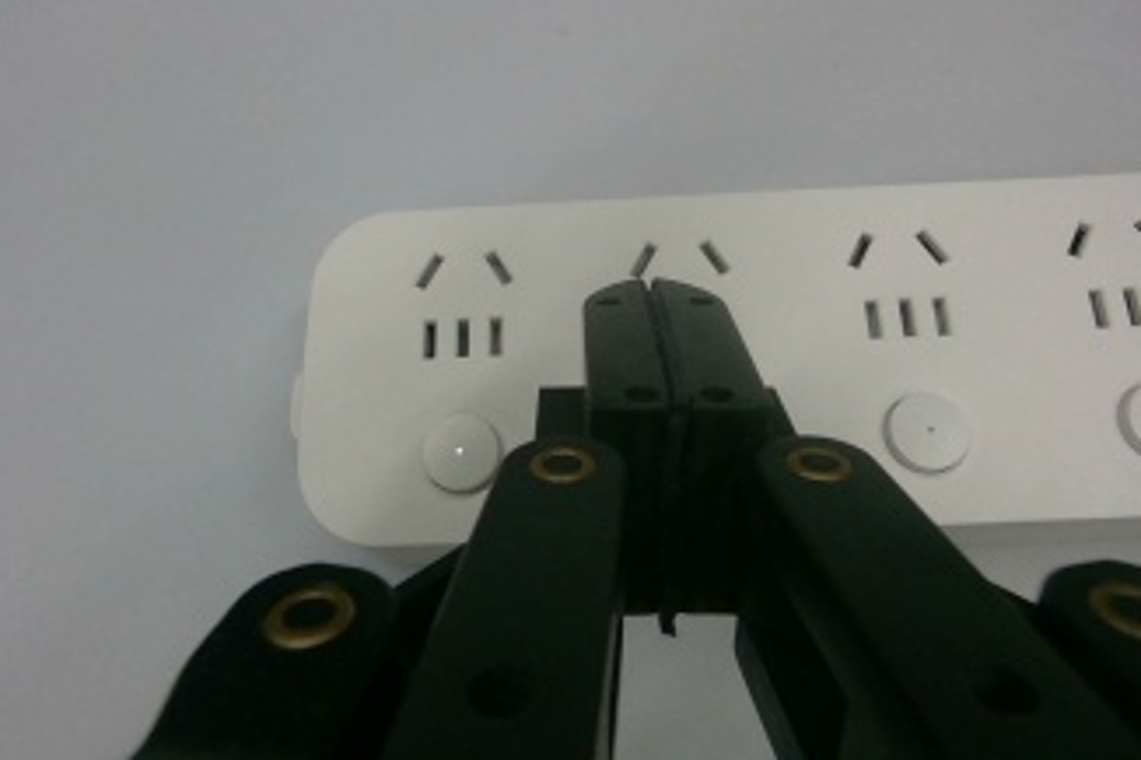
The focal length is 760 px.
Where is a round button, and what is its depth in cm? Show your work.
Location: (925, 429)
Edge pixels: (887, 432), (971, 432)
Apparent size = 971 - 887 = 84 px
Physical size ≈ 1.5 cm
Depth = focal length · physical size / apparent size = 760 · 1.5 / 84 = 13.6 cm
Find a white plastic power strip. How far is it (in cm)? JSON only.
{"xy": [1055, 337], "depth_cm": 14.0}
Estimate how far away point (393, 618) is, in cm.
6.2
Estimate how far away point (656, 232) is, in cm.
15.0
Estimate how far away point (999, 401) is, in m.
0.138
